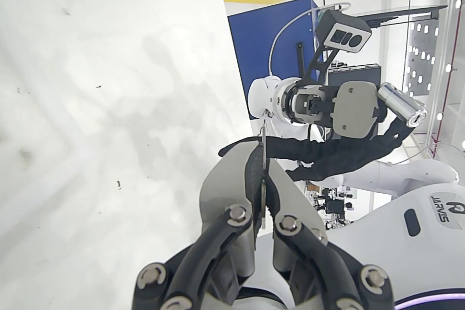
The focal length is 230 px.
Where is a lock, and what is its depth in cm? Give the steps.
Location: (402, 108)
Edges: (382, 83), (421, 121)
Span in pixels = √((421 - 382)² + (121 - 83)²) = 54 px
True span ≈ 5.4 cm
Depth = focal length × true span / span in pixels = 230 × 5.4 / 54 = 23.0 cm
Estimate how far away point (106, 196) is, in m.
0.282
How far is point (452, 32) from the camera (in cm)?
548.1
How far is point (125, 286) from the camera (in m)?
0.300
